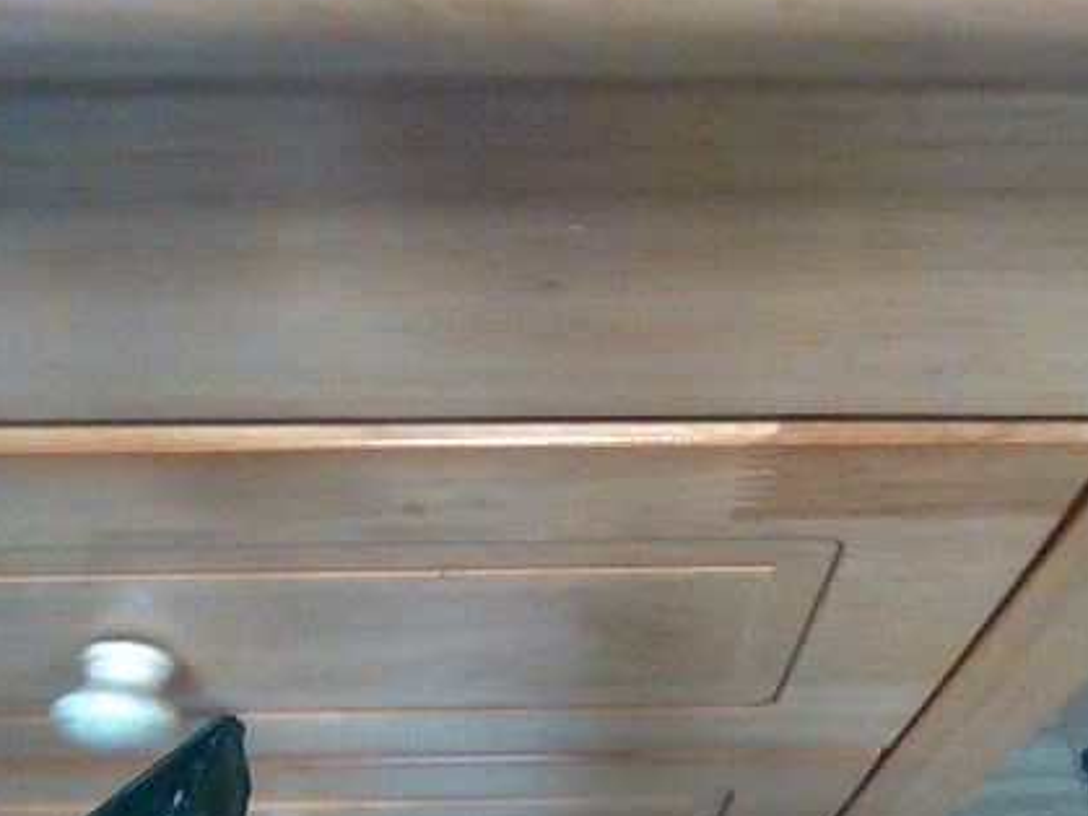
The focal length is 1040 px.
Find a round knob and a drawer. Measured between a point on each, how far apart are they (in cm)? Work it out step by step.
Round knob: pixel (115, 713), depth ≈ 20.8 cm
Drawer: pixel (743, 583), depth ≈ 20.0 cm
Offset across the image ≈ 12.8 cm
Depth offset = 20.8 − 20.0 = 0.8 cm
Straight-line distance = √(offset across the image² + depth offset²) = √(12.8² + 0.8²) = 12.8 cm
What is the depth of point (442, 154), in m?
0.116
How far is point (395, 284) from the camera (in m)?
0.134
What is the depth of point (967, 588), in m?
0.205
